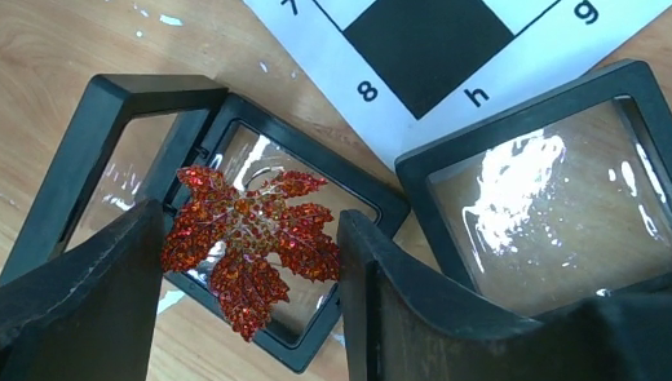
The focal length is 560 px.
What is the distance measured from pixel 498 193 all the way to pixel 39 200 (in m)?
0.130

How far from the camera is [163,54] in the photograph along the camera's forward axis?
188 mm

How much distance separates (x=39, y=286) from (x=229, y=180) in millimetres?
109

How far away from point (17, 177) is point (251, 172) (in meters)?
0.099

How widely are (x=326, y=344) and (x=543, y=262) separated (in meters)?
0.075

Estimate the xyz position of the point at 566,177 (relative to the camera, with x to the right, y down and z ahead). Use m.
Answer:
(0.068, -0.004, 0.173)

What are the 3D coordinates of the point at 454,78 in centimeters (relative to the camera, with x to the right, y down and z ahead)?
(3.6, -3.5, 17.2)

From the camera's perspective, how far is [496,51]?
0.169m

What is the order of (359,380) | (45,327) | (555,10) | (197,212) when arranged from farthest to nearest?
(555,10) → (197,212) → (359,380) → (45,327)

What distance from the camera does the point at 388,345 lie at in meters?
0.077

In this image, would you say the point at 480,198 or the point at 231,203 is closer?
the point at 231,203

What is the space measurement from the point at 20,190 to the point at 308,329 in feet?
0.415

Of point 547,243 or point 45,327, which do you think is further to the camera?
point 547,243

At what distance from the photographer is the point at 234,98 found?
0.178 meters

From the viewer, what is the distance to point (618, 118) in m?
0.167

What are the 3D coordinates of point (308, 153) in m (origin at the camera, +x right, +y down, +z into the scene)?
(-0.009, -0.012, 0.181)

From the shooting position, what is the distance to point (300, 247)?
0.135 m

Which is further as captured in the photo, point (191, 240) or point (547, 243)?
point (547, 243)

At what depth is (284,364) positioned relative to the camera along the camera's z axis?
191 millimetres

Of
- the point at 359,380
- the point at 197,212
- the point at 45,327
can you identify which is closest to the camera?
the point at 45,327

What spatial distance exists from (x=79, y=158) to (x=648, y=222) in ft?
0.514

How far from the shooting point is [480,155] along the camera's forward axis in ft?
0.576

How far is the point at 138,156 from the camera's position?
19.6 centimetres
